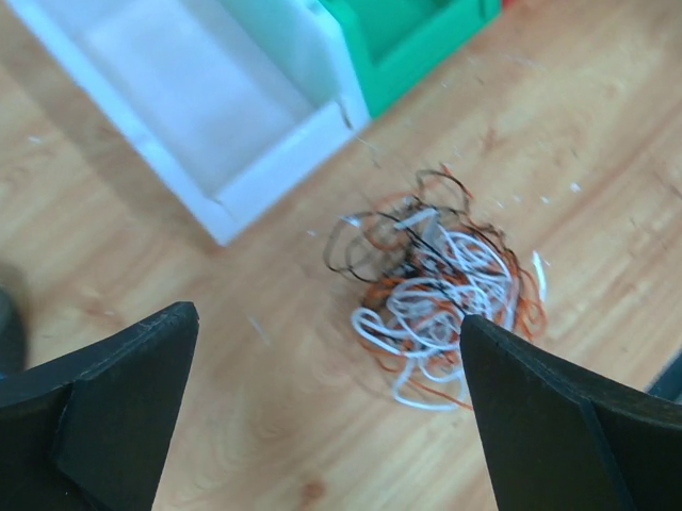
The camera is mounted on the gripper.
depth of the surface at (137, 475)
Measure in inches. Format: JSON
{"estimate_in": 4.2}
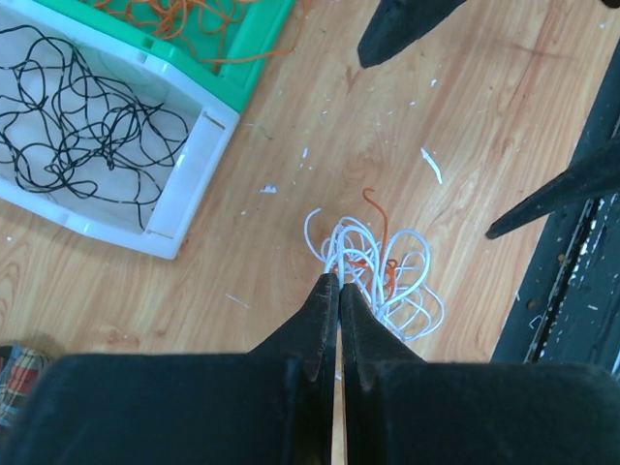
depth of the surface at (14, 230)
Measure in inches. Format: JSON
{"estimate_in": 13.6}
